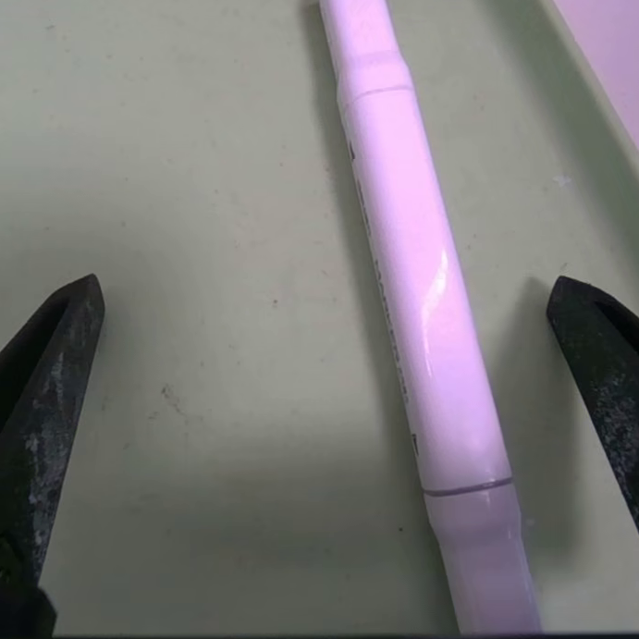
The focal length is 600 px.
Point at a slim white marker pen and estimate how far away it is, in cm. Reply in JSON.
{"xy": [417, 296], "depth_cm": 11.1}
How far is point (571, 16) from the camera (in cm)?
13.4
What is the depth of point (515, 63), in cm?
12.9
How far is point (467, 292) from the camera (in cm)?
12.1
